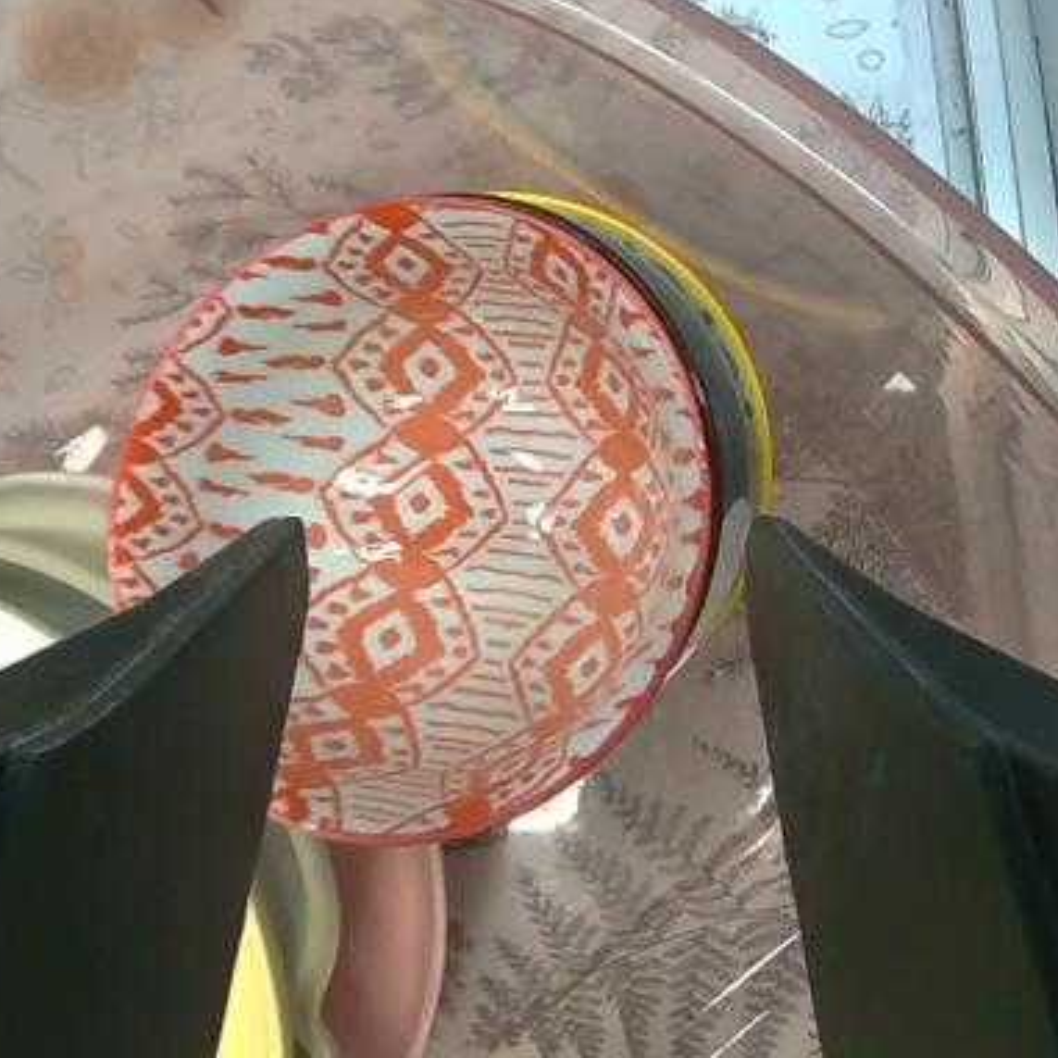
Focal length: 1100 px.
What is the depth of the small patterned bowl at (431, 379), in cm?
20.7
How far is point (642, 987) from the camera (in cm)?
30.7
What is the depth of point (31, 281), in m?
0.336
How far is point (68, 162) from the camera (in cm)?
33.6
